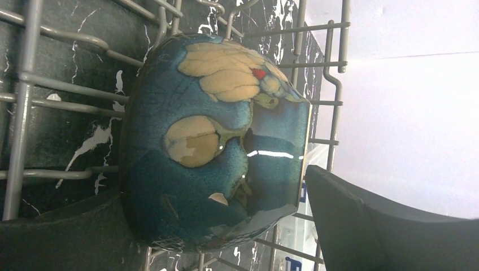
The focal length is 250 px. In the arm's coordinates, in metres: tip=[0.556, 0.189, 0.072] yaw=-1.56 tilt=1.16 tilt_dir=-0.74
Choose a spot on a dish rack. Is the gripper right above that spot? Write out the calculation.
Dish rack: pixel (30, 80)
Going straight down, the gripper lands at: (176, 159)
Gap right in the image ≈ -0.081 m
Gap up in the image ≈ 0.047 m
Image right, in the arm's axes = (cos(yaw), sin(yaw)) = (cos(-1.56), sin(-1.56)) = (0.011, -1.000)
Image up, in the arm's axes = (-sin(yaw), cos(yaw)) = (1.000, 0.011)
Move = gap right × image right + gap up × image up = -0.081 × (0.011, -1.000) + 0.047 × (1.000, 0.011) = (0.046, 0.082) m
New position = tip + move = (0.556, 0.189) + (0.046, 0.082) = (0.602, 0.271) m
Length of the move = √(0.046² + 0.082²) = 0.094 m
Lined up (within 0.02 m)? 0.094 ≥ 0.02, so no
